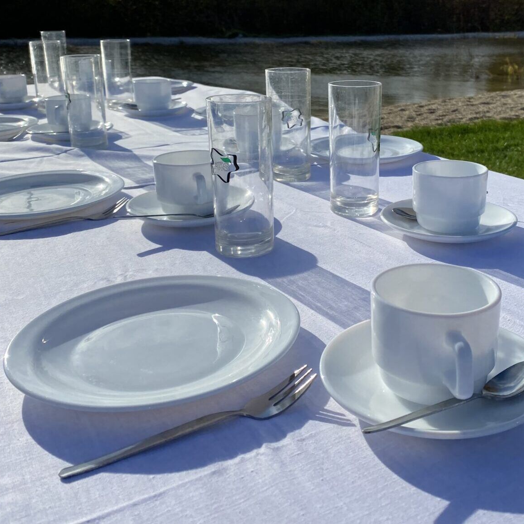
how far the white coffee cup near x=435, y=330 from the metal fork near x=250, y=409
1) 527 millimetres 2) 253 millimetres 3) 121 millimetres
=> 3
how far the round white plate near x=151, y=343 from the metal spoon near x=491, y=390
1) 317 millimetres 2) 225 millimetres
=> 2
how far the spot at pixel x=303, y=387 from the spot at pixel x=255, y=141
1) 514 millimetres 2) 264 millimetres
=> 2
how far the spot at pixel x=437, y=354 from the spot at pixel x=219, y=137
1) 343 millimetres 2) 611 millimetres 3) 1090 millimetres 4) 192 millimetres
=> 1
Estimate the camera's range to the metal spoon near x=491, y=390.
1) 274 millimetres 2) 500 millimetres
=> 2
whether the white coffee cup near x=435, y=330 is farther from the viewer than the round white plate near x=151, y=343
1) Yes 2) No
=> 2
